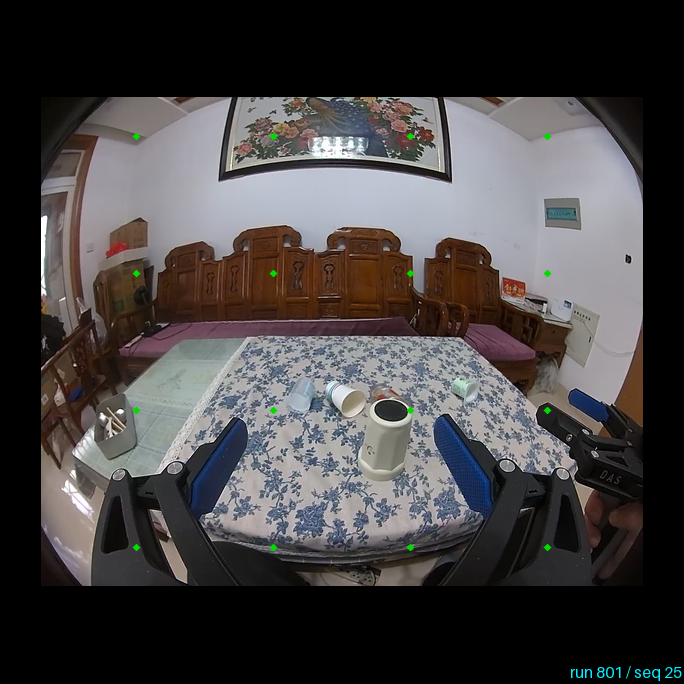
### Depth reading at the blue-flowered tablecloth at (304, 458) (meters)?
0.41

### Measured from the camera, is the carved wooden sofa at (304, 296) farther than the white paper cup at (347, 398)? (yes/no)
Yes.

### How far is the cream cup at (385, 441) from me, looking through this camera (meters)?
0.33

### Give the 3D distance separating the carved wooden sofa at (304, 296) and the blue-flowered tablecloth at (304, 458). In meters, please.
1.32

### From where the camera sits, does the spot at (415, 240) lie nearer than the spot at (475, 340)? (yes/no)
No.

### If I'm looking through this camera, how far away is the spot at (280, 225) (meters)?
1.46

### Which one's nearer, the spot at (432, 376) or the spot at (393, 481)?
spot at (393, 481)

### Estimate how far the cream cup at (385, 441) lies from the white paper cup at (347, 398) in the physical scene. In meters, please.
0.19

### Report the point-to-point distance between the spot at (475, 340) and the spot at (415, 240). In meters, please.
0.86

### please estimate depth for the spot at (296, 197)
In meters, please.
1.38

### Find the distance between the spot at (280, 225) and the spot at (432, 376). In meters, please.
1.46

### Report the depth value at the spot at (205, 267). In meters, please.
1.51

